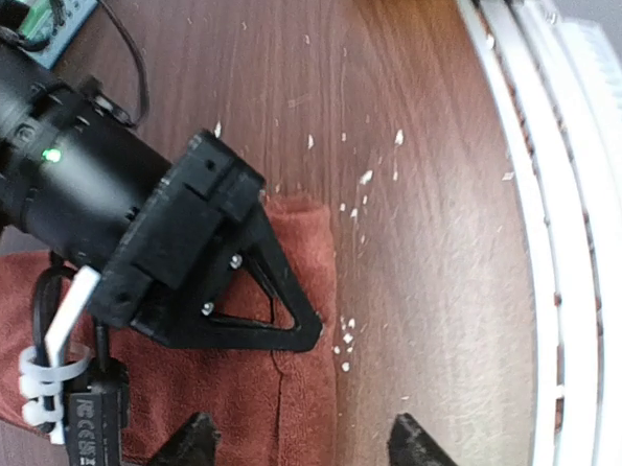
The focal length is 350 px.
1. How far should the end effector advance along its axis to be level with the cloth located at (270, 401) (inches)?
2.4 inches
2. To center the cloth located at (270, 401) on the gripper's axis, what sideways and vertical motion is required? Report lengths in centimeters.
1.5 centimeters left, 5.6 centimeters down
